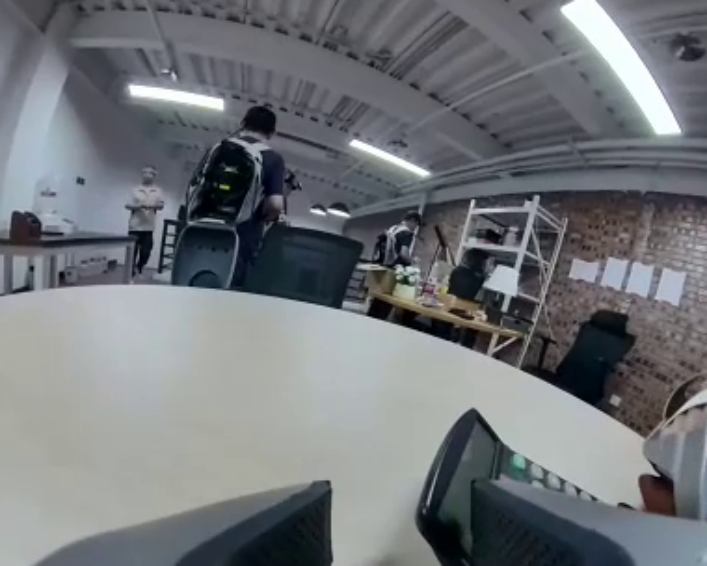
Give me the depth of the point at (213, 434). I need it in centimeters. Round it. 16 centimetres
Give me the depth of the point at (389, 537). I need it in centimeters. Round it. 10 centimetres
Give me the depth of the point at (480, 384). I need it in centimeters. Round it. 39 centimetres
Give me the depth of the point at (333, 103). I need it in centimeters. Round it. 384 centimetres
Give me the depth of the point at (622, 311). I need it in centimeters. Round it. 189 centimetres
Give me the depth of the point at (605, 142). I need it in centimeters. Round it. 195 centimetres
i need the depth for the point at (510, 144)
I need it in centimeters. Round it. 345 centimetres
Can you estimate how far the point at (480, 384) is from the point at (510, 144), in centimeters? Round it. 419 centimetres
